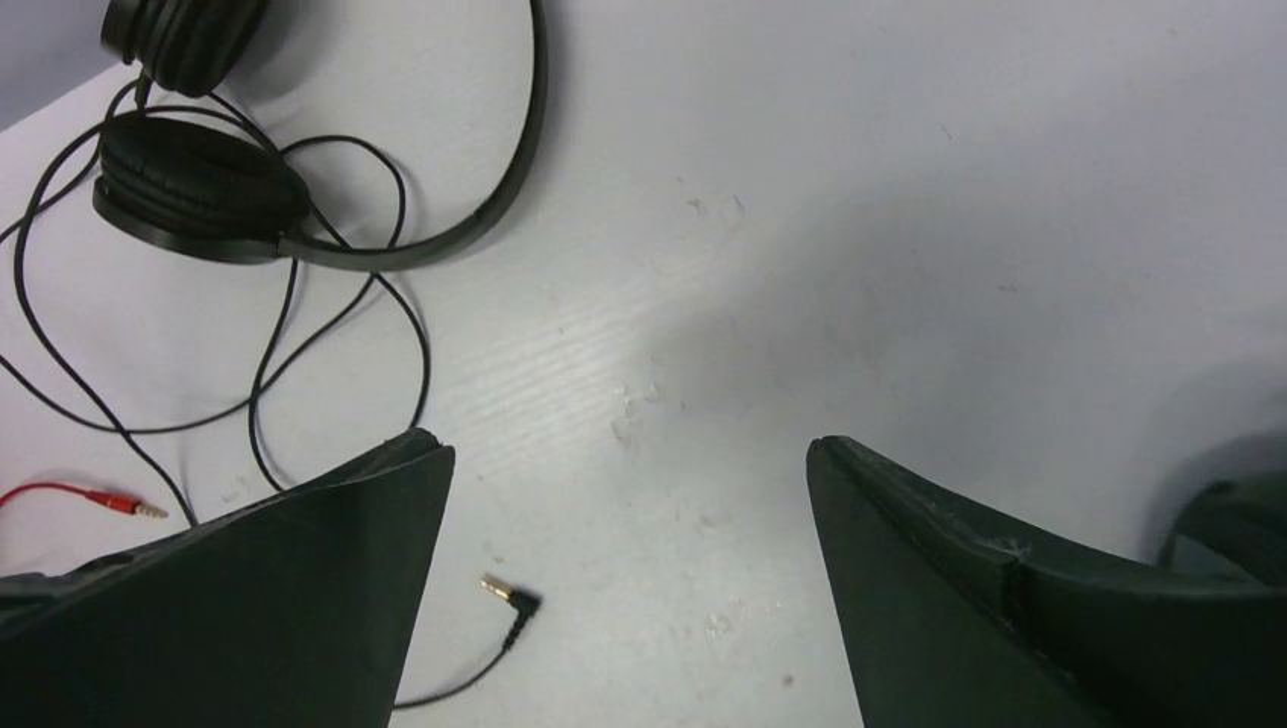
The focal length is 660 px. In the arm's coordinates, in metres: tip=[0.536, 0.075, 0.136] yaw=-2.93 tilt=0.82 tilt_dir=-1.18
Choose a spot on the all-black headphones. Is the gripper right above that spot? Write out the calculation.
All-black headphones: pixel (207, 196)
Where the gripper would land: (685, 388)
Gap right in the picture ≈ -0.164 m
Gap up in the picture ≈ 0.071 m
Picture right, in the arm's axes = (cos(yaw), sin(yaw)) = (cos(-2.93), sin(-2.93)) = (-0.978, -0.210)
Picture up, in the arm's axes = (-sin(yaw), cos(yaw)) = (0.210, -0.978)
Move = gap right × picture right + gap up × picture up = -0.164 × (-0.978, -0.210) + 0.071 × (0.210, -0.978) = (0.175, -0.035) m
Goal = tip + move = (0.536, 0.075) + (0.175, -0.035) = (0.711, 0.040) m
Distance to move = √(0.175² + (-0.035)²) = 0.178 m
Lined up (within 0.02 m)? 0.178 ≥ 0.02, so no
